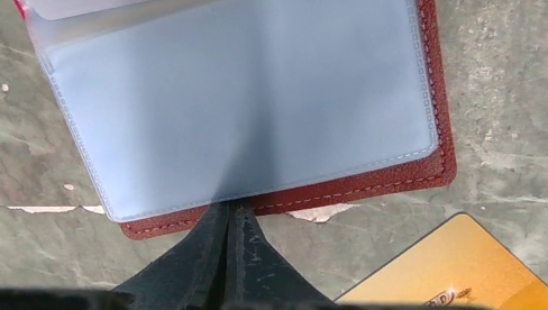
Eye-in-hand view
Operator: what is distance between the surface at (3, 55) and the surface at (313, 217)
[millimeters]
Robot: About 104 mm
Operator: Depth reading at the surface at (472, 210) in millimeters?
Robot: About 149 mm
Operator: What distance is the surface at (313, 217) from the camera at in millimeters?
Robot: About 154 mm
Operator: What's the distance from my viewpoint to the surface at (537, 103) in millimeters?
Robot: About 132 mm
